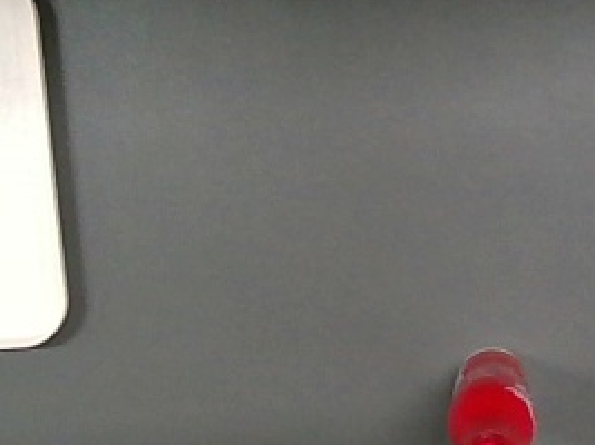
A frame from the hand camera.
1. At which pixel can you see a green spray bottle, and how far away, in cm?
green spray bottle not visible
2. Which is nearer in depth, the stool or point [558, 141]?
stool not visible
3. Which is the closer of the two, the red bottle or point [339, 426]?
red bottle
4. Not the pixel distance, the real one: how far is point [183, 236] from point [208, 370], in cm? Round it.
10
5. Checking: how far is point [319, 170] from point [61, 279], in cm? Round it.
21
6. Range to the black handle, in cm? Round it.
black handle not found
